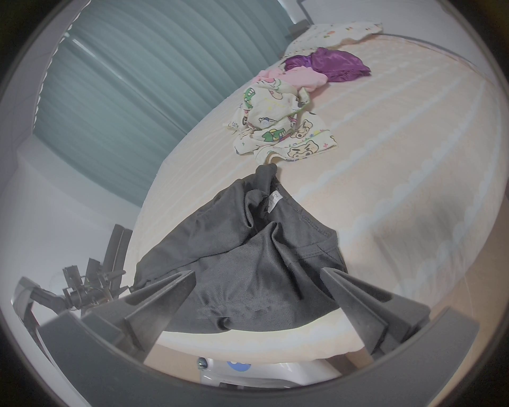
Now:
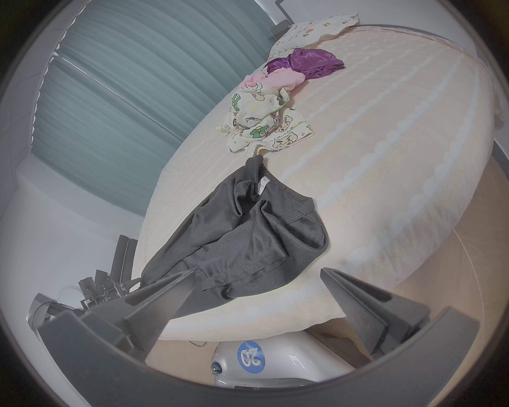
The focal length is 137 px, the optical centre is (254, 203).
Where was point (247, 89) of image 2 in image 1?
[263, 84]
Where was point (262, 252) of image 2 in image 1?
[269, 289]
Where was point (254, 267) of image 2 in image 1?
[258, 304]
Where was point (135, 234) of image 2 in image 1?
[130, 225]
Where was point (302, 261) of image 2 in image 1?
[317, 307]
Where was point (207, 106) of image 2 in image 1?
[215, 99]
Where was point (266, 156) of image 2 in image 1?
[279, 165]
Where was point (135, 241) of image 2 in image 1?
[130, 232]
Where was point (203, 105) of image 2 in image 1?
[211, 98]
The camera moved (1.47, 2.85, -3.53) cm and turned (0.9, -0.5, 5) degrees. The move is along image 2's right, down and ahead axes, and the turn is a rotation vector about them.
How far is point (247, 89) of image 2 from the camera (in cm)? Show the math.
Match in image 1: (263, 84)
Lens distortion: too large to triangulate
Depth by eye ≈ 25.9 cm
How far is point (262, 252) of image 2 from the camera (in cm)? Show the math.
Match in image 1: (269, 289)
Lens distortion: too large to triangulate
Depth by eye ≈ 15.5 cm
